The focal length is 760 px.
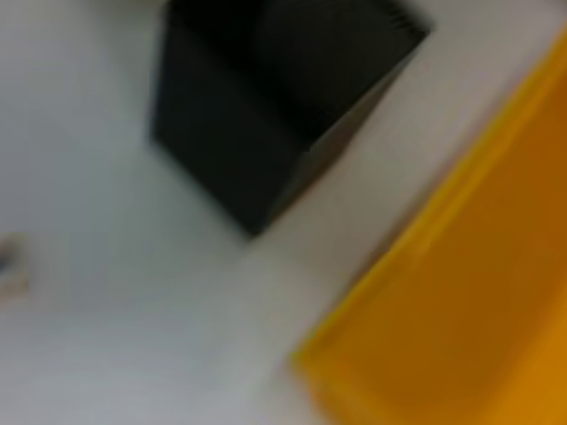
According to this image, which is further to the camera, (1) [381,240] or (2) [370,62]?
(1) [381,240]

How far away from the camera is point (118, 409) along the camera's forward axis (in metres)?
0.32

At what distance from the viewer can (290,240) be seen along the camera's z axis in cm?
36.2

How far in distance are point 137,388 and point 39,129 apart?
0.13 m

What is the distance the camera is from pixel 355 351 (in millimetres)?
349

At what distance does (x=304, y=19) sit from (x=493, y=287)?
166mm

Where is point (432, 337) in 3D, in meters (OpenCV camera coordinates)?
(0.070, 0.059, 0.359)

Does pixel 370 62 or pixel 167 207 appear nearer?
pixel 370 62

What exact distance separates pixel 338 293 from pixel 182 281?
0.07 metres

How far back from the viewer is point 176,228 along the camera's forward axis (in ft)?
1.15

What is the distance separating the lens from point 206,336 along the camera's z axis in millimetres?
339

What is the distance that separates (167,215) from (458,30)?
0.632ft

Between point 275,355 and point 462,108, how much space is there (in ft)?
0.55

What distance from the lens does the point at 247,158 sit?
0.971 ft

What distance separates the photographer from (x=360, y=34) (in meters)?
0.29

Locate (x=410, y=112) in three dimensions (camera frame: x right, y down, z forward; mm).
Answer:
(67, -53, 398)

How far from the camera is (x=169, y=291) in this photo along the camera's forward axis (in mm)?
342

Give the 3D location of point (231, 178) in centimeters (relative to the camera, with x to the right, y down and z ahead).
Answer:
(-2.2, -1.4, 32.0)

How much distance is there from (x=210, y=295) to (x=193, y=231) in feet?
0.10

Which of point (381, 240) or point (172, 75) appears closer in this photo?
point (172, 75)

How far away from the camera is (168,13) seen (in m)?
0.26
